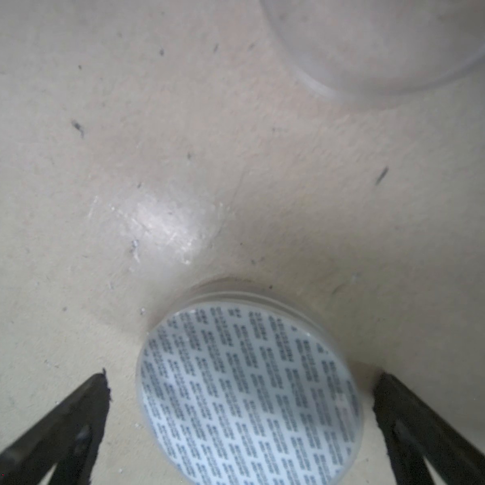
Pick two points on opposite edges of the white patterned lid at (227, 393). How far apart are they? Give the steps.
Physical size: about 8.0 cm
Edge pixels: (139, 393), (357, 393)
Size in pixels = 357 - 139 = 218 px
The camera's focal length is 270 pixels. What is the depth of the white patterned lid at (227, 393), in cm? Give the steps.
Distance = focal length * physical size / size in pixels = 270 * 8.0 / 218 = 9.9 cm
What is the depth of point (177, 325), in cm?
9.3
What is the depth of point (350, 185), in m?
0.081
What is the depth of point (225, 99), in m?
0.082
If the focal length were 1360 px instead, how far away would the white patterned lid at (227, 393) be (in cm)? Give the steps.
Distance = focal length * physical size / size in pixels = 1360 * 8.0 / 218 = 49.9 cm
